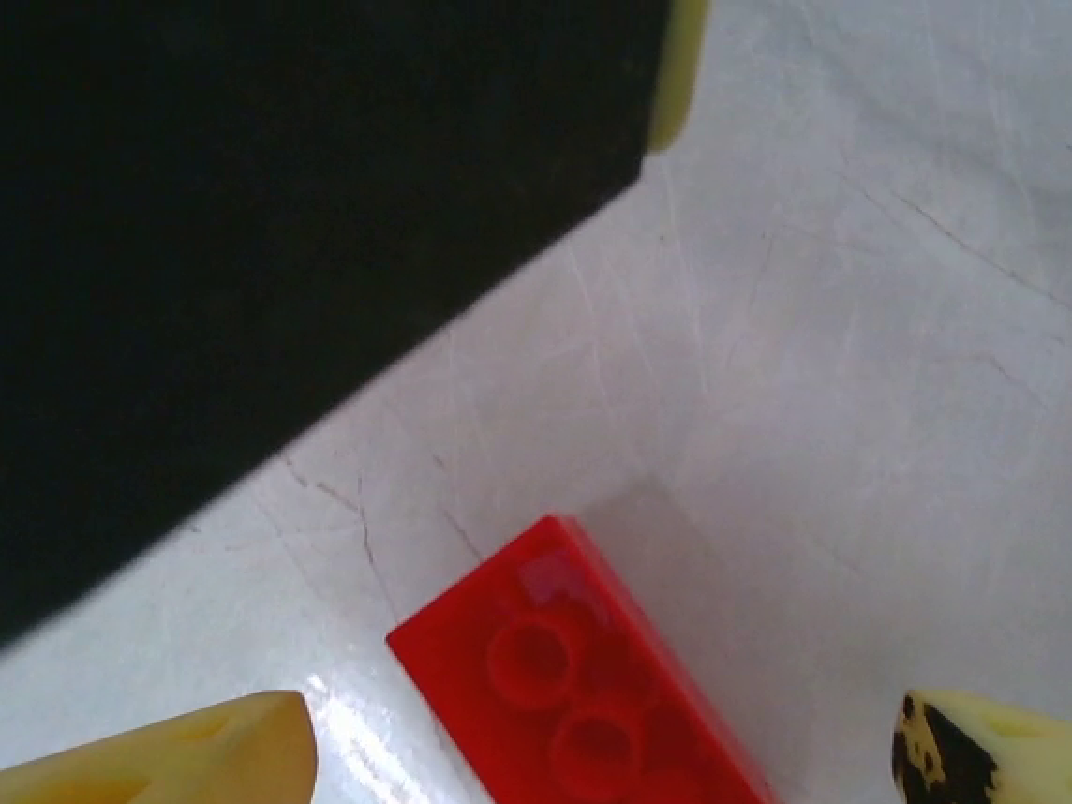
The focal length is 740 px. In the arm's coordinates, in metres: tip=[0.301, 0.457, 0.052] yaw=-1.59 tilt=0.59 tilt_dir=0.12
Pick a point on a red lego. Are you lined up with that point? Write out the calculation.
Red lego: pixel (619, 776)
Spot straight below the gripper: (609, 711)
Error right in the picture ~ 0.001 m
Error up in the picture ~ -0.009 m
Picture right, in the arm's axes = (cos(yaw), sin(yaw)) = (cos(-1.59), sin(-1.59)) = (-0.019, -1.000)
Picture up, in the arm's axes = (-sin(yaw), cos(yaw)) = (1.000, -0.019)
Move = error right * picture right + error up * picture up = 0.001 * (-0.019, -1.000) + (-0.009) * (1.000, -0.019) = (-0.009, -0.001) m
Goal = tip + move = (0.301, 0.457) + (-0.009, -0.001) = (0.292, 0.456) m
Length of the move = sqrt((-0.009)**2 + (-0.001)**2) = 0.009 m
Lined up (within 0.02 m)? 0.009 < 0.02, so yes
